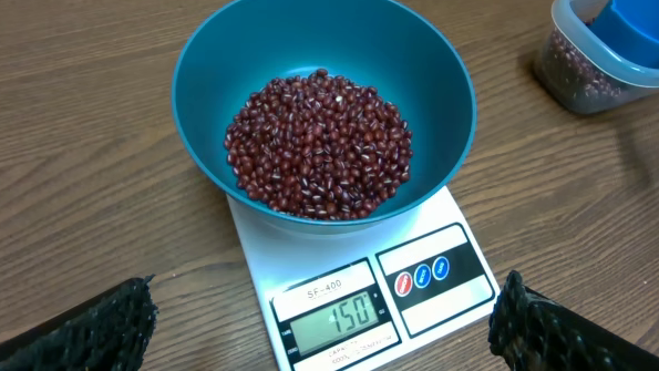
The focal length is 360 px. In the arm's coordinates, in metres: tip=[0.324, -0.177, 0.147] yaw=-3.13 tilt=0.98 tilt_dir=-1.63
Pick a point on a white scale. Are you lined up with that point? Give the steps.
White scale: pixel (369, 291)
Spot straight below the gripper: (305, 343)
Offset right in the picture ≈ 0.039 m
Offset up in the picture ≈ 0.031 m
Picture right, in the arm's axes = (cos(yaw), sin(yaw)) = (cos(-3.13), sin(-3.13)) = (-1.000, -0.012)
Picture up, in the arm's axes = (-sin(yaw), cos(yaw)) = (0.012, -1.000)
Move = offset right × picture right + offset up × picture up = 0.039 × (-1.000, -0.012) + 0.031 × (0.012, -1.000) = (-0.039, -0.031) m
Goal = tip + move = (0.324, -0.177) + (-0.039, -0.031) = (0.285, -0.208) m
Distance to move = √((-0.039)² + (-0.031)²) = 0.050 m
Lined up (within 0.02 m)? 0.050 ≥ 0.02, so no
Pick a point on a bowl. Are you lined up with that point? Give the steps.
Bowl: pixel (296, 28)
Spot straight below the gripper: (305, 343)
Offset right in the picture ≈ -0.017 m
Offset up in the picture ≈ 0.195 m
Picture right, in the arm's axes = (cos(yaw), sin(yaw)) = (cos(-3.13), sin(-3.13)) = (-1.000, -0.012)
Picture up, in the arm's axes = (-sin(yaw), cos(yaw)) = (0.012, -1.000)
Move = offset right × picture right + offset up × picture up = -0.017 × (-1.000, -0.012) + 0.195 × (0.012, -1.000) = (0.019, -0.195) m
Goal = tip + move = (0.324, -0.177) + (0.019, -0.195) = (0.343, -0.372) m
Distance to move = √(0.019² + (-0.195)²) = 0.196 m
Lined up (within 0.02 m)? 0.196 ≥ 0.02, so no
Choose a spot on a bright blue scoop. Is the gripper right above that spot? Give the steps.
Bright blue scoop: pixel (620, 26)
Spot straight below the gripper: (305, 343)
Offset right in the picture ≈ 0.254 m
Offset up in the picture ≈ 0.239 m
Picture right, in the arm's axes = (cos(yaw), sin(yaw)) = (cos(-3.13), sin(-3.13)) = (-1.000, -0.012)
Picture up, in the arm's axes = (-sin(yaw), cos(yaw)) = (0.012, -1.000)
Move = offset right × picture right + offset up × picture up = 0.254 × (-1.000, -0.012) + 0.239 × (0.012, -1.000) = (-0.251, -0.242) m
Goal = tip + move = (0.324, -0.177) + (-0.251, -0.242) = (0.073, -0.419) m
Distance to move = √((-0.251)² + (-0.242)²) = 0.349 m
Lined up (within 0.02 m)? 0.349 ≥ 0.02, so no
